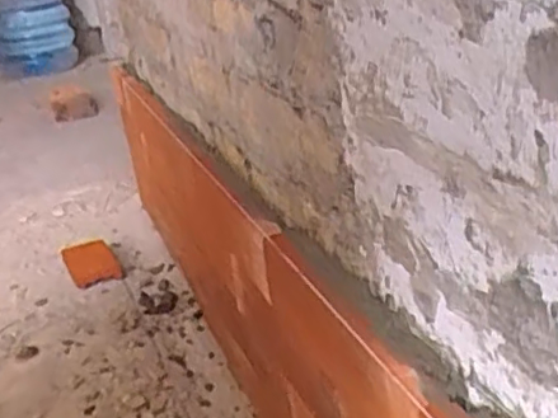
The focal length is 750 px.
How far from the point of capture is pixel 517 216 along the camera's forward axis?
29.1 cm

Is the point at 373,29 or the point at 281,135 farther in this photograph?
the point at 281,135

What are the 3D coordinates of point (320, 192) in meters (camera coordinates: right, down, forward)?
(0.028, -0.011, 0.492)

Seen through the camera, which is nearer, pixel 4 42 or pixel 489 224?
pixel 489 224

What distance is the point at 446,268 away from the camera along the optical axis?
1.179 feet

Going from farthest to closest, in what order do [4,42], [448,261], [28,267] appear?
1. [4,42]
2. [28,267]
3. [448,261]

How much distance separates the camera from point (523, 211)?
28.7 centimetres

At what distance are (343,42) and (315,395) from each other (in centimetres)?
25.7

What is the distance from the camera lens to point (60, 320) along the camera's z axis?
1.00 metres

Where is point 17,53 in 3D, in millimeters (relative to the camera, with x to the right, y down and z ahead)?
(-894, -536, 2688)

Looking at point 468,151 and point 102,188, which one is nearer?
point 468,151

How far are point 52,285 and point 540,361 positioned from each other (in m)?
0.90

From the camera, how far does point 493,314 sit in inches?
12.79

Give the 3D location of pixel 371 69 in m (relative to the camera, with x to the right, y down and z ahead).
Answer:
(0.048, -0.072, 0.380)

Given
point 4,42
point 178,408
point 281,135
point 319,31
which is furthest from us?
point 4,42

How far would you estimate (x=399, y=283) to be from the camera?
0.42 meters

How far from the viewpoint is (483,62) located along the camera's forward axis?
0.28m

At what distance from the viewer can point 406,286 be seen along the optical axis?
0.41 metres

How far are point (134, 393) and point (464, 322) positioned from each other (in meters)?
0.54

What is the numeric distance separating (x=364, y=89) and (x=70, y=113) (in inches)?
70.08

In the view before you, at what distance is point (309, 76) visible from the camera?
0.46 meters

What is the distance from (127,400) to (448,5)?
636mm

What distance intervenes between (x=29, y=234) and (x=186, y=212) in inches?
20.55
